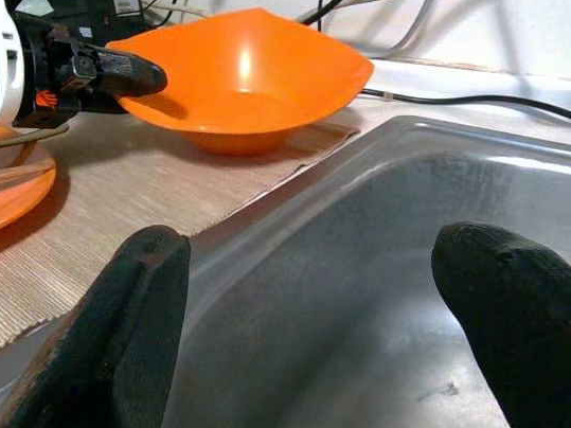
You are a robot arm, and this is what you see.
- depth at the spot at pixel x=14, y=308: 18 centimetres
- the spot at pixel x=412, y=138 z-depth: 36 centimetres
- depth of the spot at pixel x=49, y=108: 25 centimetres
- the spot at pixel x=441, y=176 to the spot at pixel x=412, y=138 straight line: 4 centimetres
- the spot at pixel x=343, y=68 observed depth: 36 centimetres
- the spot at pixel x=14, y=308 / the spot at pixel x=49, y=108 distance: 13 centimetres
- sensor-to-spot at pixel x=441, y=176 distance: 35 centimetres
